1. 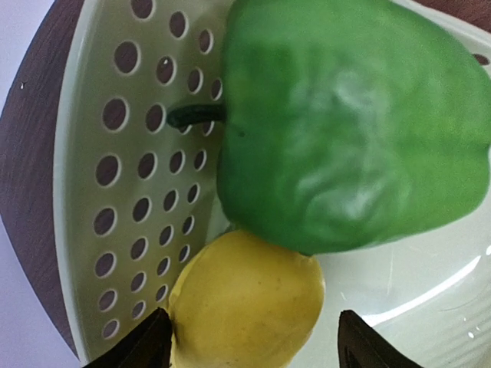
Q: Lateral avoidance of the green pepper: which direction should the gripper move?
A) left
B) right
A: A
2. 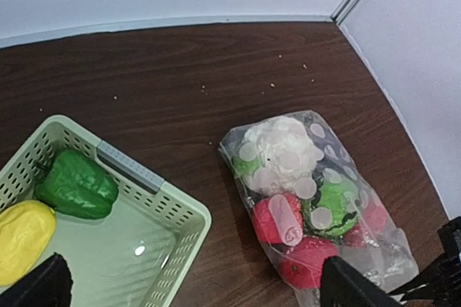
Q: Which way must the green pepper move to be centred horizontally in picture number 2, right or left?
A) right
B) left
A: A
